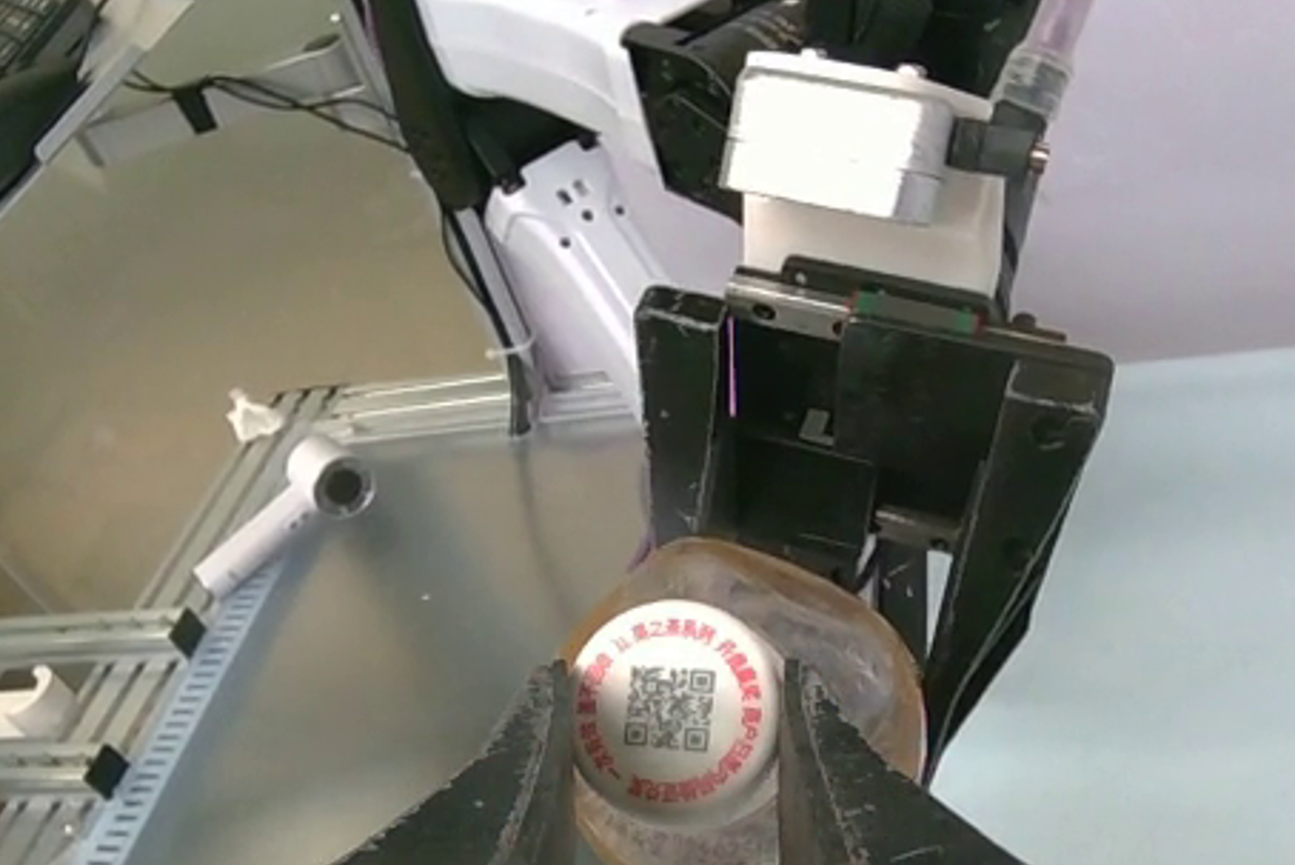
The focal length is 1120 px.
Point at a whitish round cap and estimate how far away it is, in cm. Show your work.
Pixel: (674, 678)
Opposite edges: (673, 824), (681, 601)
Size in pixels = sqrt((681 - 673)^2 + (824 - 601)^2) = 223 px
Real size ≈ 2.8 cm
Depth = focal length * real size / size in pixels = 1120 * 2.8 / 223 = 14.1 cm
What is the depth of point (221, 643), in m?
0.838
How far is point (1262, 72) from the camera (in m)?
0.702
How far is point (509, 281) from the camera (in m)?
0.899
